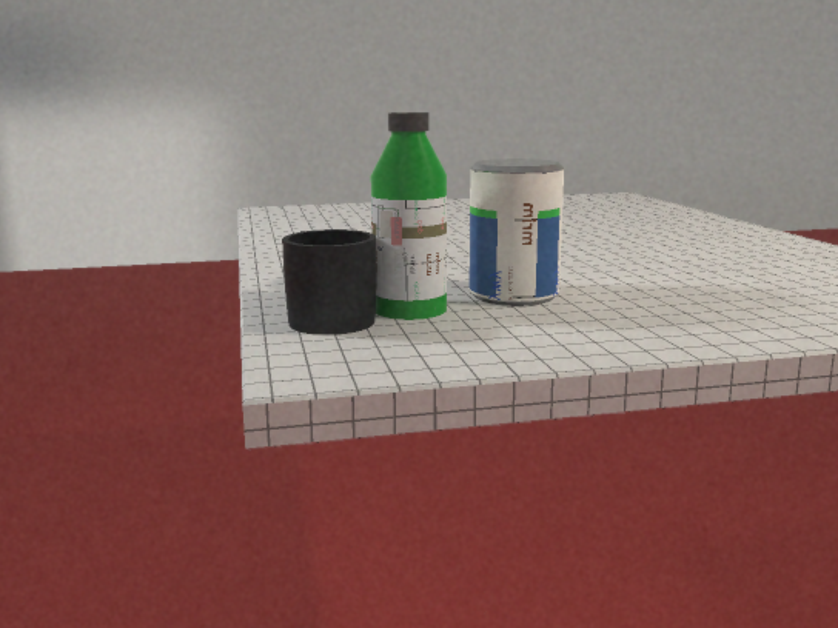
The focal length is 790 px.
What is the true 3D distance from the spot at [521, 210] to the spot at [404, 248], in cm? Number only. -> 9.8
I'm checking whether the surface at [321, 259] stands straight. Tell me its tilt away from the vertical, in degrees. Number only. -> 0
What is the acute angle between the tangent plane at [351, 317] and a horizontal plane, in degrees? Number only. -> 87
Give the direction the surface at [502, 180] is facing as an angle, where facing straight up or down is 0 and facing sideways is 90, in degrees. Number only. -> 89
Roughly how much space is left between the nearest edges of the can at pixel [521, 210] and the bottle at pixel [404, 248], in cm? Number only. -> 2.9
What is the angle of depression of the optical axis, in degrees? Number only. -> 16
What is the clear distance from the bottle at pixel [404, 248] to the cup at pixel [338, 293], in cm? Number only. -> 0.4
